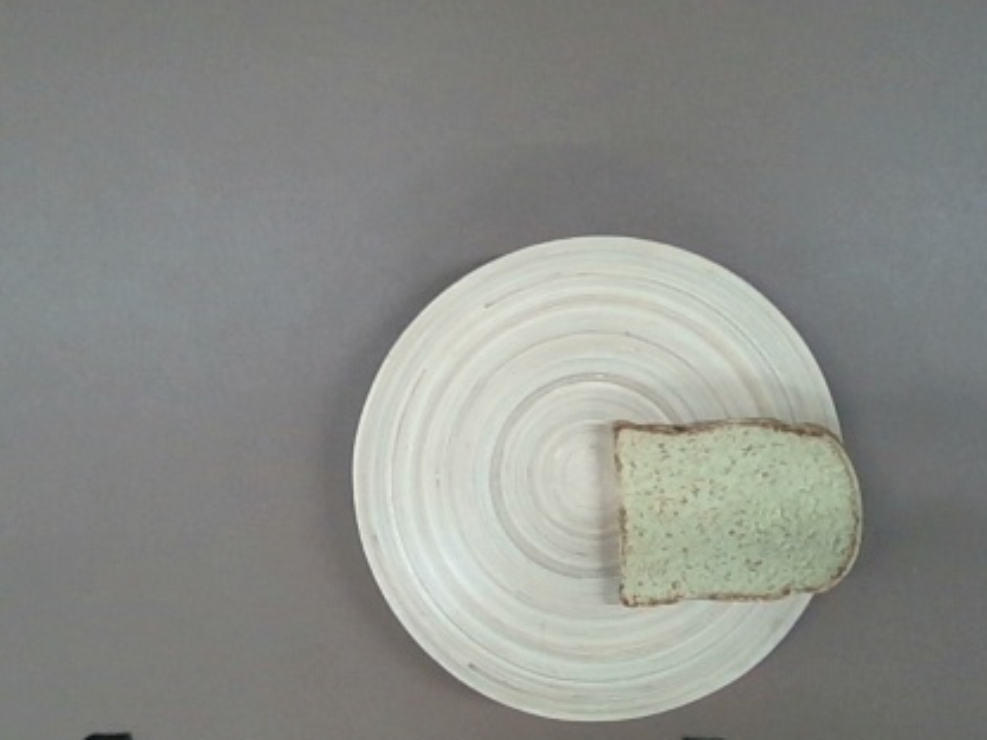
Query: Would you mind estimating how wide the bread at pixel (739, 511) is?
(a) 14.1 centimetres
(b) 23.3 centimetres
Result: a
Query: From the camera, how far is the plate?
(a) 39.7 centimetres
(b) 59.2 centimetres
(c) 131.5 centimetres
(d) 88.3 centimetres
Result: b
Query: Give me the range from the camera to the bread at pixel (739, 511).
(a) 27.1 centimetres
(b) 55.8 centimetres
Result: b
